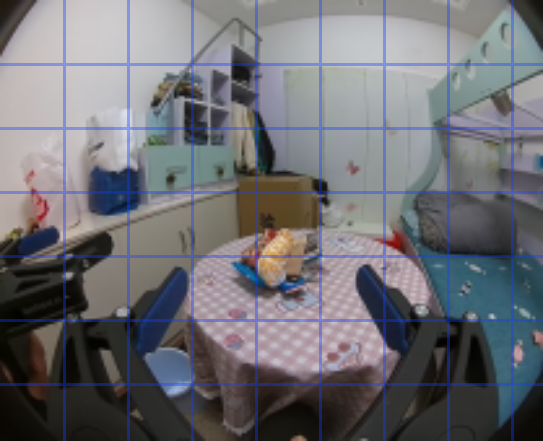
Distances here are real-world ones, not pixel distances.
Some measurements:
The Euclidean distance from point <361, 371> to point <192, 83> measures one hundred fifty-one centimetres.
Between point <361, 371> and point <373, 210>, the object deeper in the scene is point <373, 210>.
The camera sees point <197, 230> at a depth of one hundred nine centimetres.
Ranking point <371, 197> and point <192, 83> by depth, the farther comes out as point <371, 197>.
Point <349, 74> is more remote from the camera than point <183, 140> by forty-eight centimetres.
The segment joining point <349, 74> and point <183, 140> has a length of one hundred fifty-seven centimetres.
